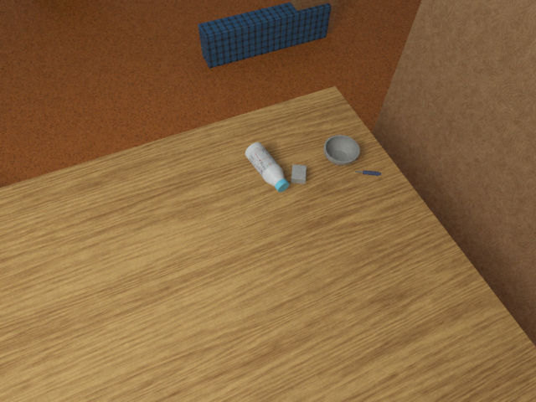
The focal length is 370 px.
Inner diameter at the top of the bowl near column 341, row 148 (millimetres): 76
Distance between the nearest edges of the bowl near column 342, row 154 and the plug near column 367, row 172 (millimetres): 21
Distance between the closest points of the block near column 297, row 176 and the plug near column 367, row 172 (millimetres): 117
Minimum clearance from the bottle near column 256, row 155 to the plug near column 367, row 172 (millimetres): 167
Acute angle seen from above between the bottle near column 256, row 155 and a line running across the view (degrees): 57
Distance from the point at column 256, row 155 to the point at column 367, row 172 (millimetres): 261
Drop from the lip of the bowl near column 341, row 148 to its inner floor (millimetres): 30
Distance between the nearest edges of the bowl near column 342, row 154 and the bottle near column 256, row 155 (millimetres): 111
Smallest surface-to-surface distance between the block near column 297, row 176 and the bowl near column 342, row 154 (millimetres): 52
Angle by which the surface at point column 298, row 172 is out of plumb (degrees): 90
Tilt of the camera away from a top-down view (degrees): 32
